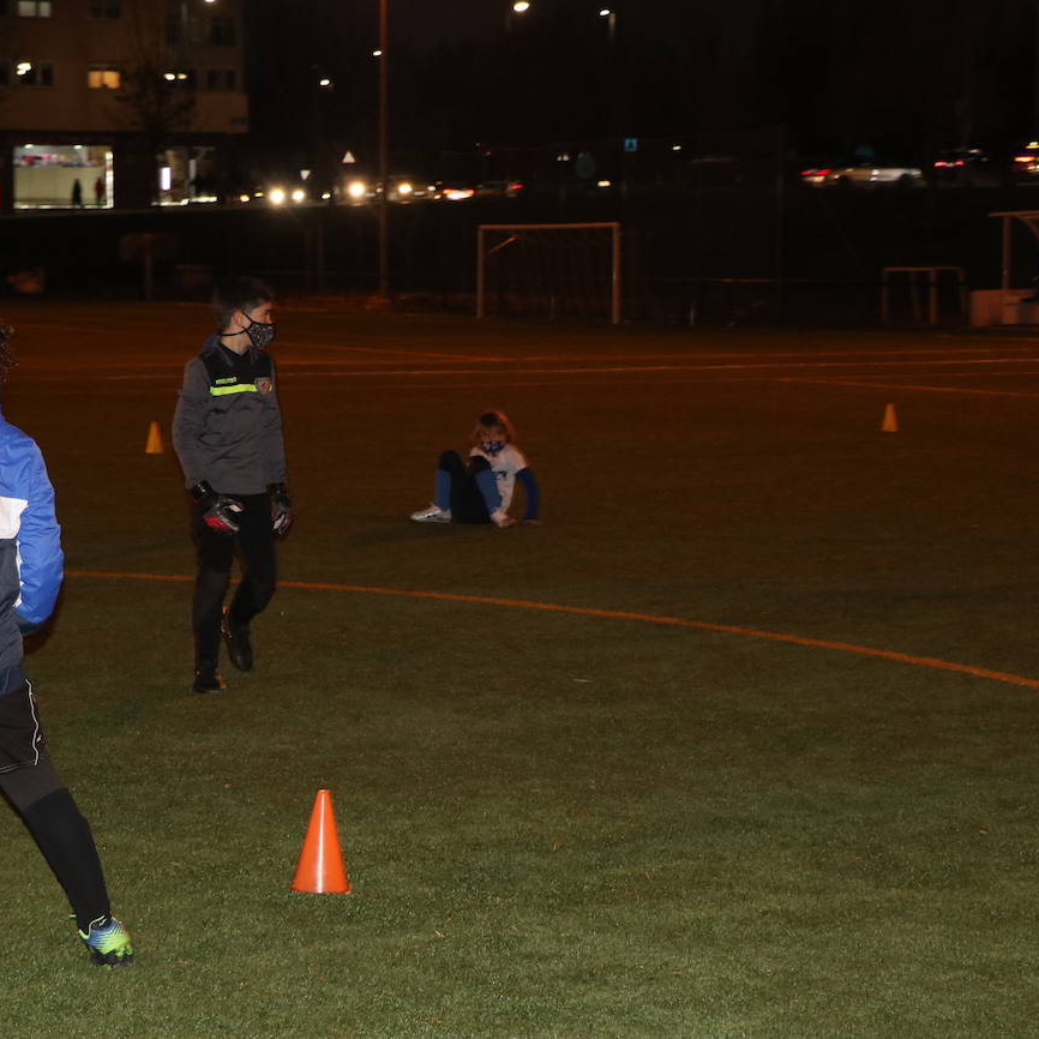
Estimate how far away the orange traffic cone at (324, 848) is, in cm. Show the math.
Edges: (320, 789), (320, 894)
Real size ≈ 29.4 cm
Size in the image = 894 − 789 = 105 px
Focal length ≈ 2000 px
Distance = focal length × real size / size in the image = 2000 × 29.4 / 105 = 560.0 cm
